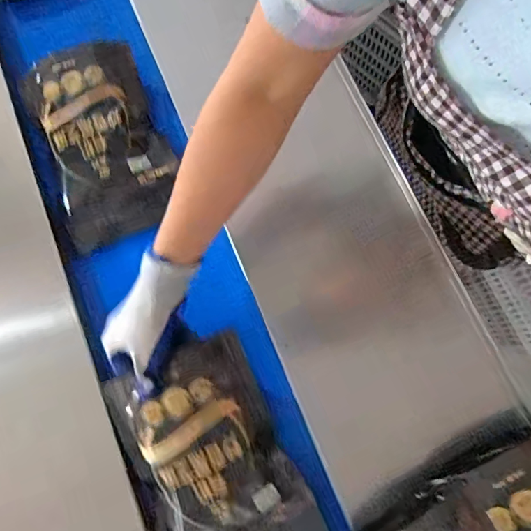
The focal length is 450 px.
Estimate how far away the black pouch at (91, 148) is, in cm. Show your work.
Edges: (74, 46), (137, 233)
Actual size ~ 26.0 cm
Apparent size = sqrt((137 - 74)**2 + (233 - 46)**2) = 197 px
Depth = focal length * actual size / apparent size = 450 * 26.0 / 197 = 59.4 cm
